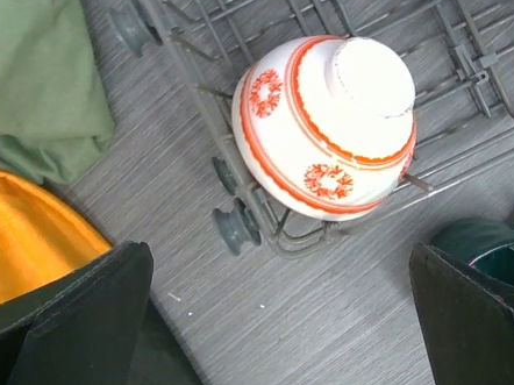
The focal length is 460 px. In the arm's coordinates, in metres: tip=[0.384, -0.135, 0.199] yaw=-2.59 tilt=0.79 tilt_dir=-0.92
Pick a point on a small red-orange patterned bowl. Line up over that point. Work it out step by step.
Small red-orange patterned bowl: pixel (323, 121)
Going straight down, the gripper lands at: (298, 213)
Offset right in the picture ≈ 0.014 m
Offset up in the picture ≈ 0.049 m
Picture right, in the arm's axes = (cos(yaw), sin(yaw)) = (cos(-2.59), sin(-2.59)) = (-0.852, -0.524)
Picture up, in the arm's axes = (-sin(yaw), cos(yaw)) = (0.524, -0.852)
Move = offset right × picture right + offset up × picture up = 0.014 × (-0.852, -0.524) + 0.049 × (0.524, -0.852) = (0.014, -0.049) m
New position = tip + move = (0.384, -0.135) + (0.014, -0.049) = (0.398, -0.184) m
Length of the move = √(0.014² + (-0.049)²) = 0.051 m
Lined up before the move (within 0.02 m)? 0.051 ≥ 0.02, so no
